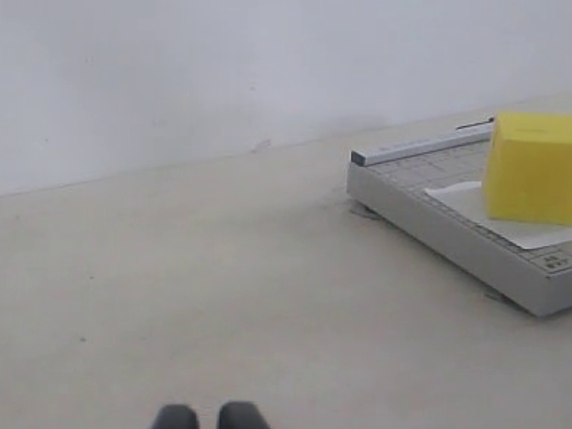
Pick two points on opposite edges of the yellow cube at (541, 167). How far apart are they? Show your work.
Actual size ≈ 7.9 cm
Edges: (536, 221), (546, 114)
Size in pixels = √((546 − 536)² + (221 − 114)²) = 107 px
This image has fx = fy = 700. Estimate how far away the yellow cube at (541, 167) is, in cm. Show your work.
Depth = focal length × actual size ÷ size in pixels = 700 × 7.9 ÷ 107 = 51.7 cm
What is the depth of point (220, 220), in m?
0.604
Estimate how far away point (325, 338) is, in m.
0.457
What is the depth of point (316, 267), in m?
0.534
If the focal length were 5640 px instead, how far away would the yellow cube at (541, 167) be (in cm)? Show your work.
Depth = focal length × actual size ÷ size in pixels = 5640 × 7.9 ÷ 107 = 416.4 cm
